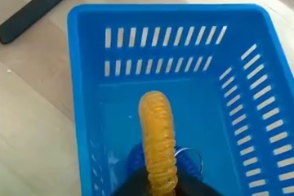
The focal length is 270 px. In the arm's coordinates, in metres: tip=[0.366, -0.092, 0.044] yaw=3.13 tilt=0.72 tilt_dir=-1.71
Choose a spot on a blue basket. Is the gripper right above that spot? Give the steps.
Blue basket: pixel (269, 109)
Spot straight below the gripper: (162, 178)
Error right in the picture ≈ 0.070 m
Error up in the picture ≈ 0.047 m
Picture right, in the arm's axes = (cos(yaw), sin(yaw)) = (cos(3.13), sin(3.13)) = (-1.000, 0.012)
Picture up, in the arm's axes = (-sin(yaw), cos(yaw)) = (-0.012, -1.000)
Move = error right * picture right + error up * picture up = 0.070 * (-1.000, 0.012) + 0.047 * (-0.012, -1.000) = (-0.071, -0.046) m
Target = tip + move = (0.366, -0.092) + (-0.071, -0.046) = (0.295, -0.138) m
Length of the move = sqrt((-0.071)^2 + (-0.046)^2) = 0.085 m
Lined up (within 0.02 m)? 0.085 >= 0.02, so no
